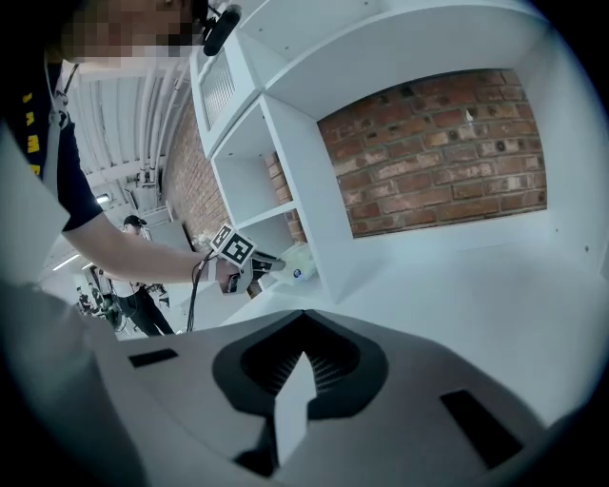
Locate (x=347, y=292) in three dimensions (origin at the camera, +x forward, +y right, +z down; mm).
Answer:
(350, 111, 136)

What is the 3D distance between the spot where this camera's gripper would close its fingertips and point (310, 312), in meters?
0.01

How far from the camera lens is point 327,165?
1.300 ft

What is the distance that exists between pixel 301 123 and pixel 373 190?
0.32 metres

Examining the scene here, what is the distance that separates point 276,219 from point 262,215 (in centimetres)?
23.7

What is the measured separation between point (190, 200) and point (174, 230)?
749 mm

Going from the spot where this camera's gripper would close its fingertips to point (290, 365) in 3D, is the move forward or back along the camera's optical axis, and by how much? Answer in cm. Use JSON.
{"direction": "back", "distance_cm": 2.3}

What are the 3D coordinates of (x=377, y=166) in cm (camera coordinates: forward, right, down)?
(43.1, 24.8, -24.8)

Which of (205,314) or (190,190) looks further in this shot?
(190,190)

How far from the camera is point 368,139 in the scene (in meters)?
0.41

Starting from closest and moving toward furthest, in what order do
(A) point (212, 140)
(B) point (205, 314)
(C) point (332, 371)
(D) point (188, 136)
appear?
(C) point (332, 371), (A) point (212, 140), (B) point (205, 314), (D) point (188, 136)

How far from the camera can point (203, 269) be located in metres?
0.28

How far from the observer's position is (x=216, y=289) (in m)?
0.89

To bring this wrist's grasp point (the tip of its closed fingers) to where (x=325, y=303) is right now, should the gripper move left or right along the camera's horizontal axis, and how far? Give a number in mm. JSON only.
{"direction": "right", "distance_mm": 60}

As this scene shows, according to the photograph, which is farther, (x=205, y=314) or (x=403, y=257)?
(x=205, y=314)

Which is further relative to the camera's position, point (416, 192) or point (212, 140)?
point (416, 192)

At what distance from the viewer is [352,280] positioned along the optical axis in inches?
15.31

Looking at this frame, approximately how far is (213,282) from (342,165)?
103.8 centimetres

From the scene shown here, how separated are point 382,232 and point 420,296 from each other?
30.5cm

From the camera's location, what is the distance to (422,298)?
0.23 m

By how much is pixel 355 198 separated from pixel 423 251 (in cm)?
29.6

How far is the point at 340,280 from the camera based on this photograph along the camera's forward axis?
36.0 centimetres

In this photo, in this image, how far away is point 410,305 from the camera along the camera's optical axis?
23.3cm

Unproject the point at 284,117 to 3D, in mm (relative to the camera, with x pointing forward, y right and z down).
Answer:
(266, -44, -276)

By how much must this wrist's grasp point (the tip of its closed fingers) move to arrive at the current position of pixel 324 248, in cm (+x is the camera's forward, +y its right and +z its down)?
(21.1, 5.0, -3.3)

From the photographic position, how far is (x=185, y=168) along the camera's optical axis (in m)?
1.27

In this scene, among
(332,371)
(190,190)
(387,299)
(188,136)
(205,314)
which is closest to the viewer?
(332,371)
